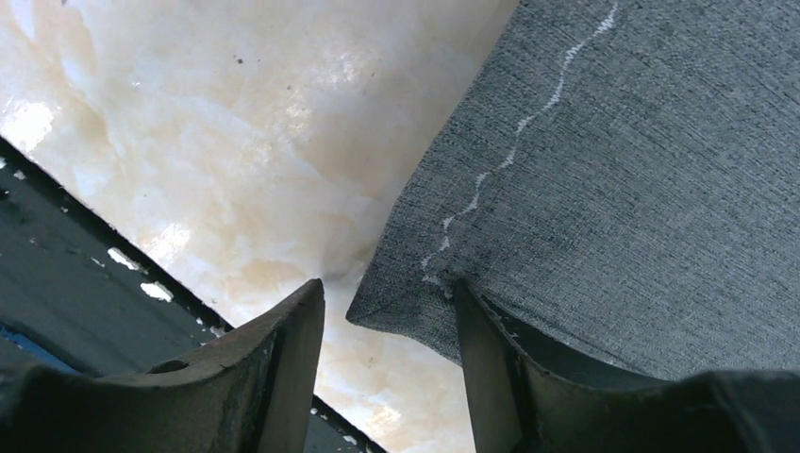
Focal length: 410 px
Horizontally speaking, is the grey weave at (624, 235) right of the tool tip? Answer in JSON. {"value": true}
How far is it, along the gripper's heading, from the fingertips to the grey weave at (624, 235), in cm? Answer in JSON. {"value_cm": 1.0}
